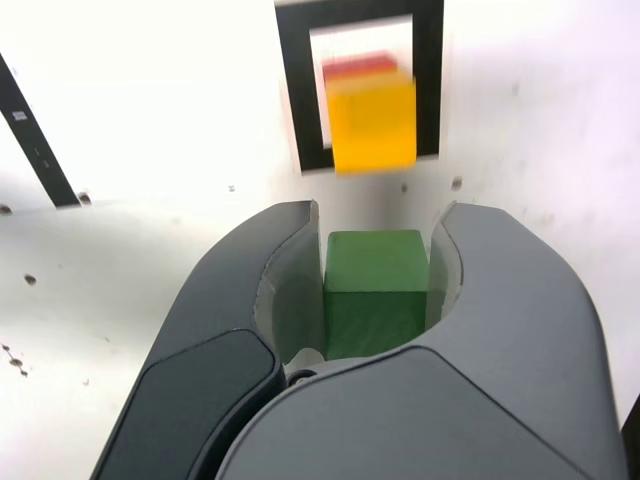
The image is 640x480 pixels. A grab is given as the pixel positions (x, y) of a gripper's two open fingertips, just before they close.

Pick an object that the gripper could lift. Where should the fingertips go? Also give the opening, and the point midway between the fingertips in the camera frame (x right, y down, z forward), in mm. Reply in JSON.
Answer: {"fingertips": [[308, 121], [424, 107]], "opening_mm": 62, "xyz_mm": [26, -67, 207]}

